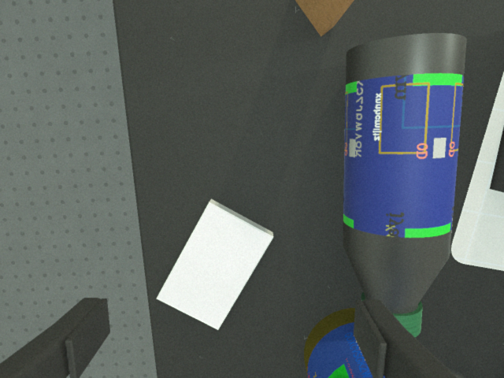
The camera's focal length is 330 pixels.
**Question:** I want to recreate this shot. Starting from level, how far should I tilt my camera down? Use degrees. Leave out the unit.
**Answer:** 80

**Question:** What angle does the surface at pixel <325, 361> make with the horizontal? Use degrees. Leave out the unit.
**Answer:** 90

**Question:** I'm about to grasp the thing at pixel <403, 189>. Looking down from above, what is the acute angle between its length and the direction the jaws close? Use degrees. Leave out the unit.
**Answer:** 88

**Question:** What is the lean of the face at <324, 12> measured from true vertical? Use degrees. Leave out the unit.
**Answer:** 0

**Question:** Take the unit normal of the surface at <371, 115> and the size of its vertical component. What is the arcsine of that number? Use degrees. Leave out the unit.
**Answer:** 40

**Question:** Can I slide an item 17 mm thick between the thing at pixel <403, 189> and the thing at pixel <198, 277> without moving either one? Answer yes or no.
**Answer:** Yes.

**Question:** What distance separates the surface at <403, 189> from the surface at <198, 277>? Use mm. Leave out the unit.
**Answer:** 119

